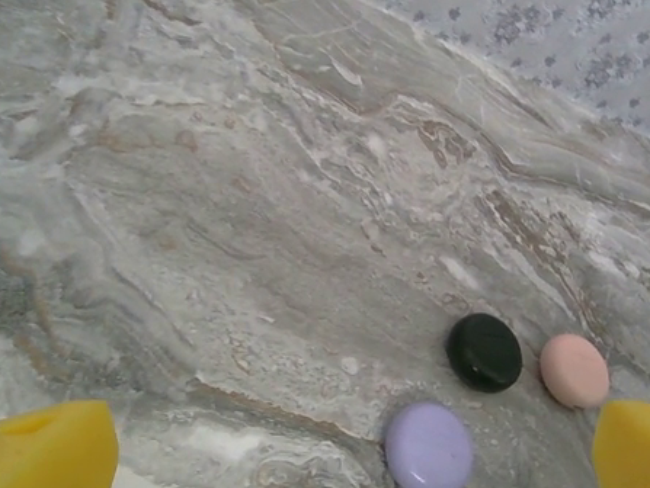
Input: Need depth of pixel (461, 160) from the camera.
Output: 45.1 centimetres
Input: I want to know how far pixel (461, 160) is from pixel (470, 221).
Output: 5.8 centimetres
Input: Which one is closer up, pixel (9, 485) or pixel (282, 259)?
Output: pixel (9, 485)
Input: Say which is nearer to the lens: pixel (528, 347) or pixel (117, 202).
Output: pixel (117, 202)
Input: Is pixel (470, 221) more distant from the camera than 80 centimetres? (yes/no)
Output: no
